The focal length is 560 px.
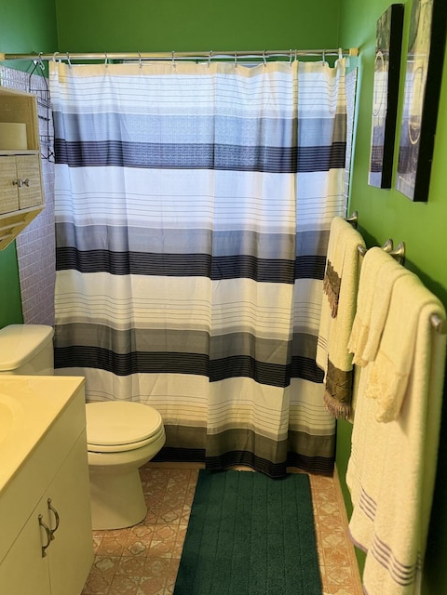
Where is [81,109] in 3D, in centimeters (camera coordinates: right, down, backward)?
(-64, -85, -254)

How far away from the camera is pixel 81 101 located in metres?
2.53

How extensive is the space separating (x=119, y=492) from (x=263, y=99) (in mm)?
1833

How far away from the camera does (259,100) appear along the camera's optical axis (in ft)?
8.14

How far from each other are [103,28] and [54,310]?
1470 millimetres

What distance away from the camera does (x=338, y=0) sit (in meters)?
2.78

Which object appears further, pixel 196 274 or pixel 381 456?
pixel 196 274

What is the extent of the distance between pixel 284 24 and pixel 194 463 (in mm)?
2311

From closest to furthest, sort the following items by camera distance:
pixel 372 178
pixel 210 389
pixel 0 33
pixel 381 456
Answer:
1. pixel 381 456
2. pixel 372 178
3. pixel 0 33
4. pixel 210 389

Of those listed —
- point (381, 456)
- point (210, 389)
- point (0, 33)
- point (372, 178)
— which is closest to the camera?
point (381, 456)

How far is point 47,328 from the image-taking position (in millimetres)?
2447

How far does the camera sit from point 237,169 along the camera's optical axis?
8.41 ft

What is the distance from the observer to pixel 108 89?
251cm

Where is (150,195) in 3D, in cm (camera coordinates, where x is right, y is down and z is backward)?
(-34, -48, -263)

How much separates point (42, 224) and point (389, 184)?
1.81 m

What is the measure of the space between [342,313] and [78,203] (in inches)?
57.1

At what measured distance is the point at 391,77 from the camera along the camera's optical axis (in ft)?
5.30

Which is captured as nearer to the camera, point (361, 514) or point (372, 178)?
point (361, 514)

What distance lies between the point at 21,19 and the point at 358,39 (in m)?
1.50

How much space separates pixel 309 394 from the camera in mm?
2801

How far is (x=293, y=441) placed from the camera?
2.92 metres

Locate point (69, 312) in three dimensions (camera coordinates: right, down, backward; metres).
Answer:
(-0.76, 0.08, -2.80)

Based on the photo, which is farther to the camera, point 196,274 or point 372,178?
point 196,274
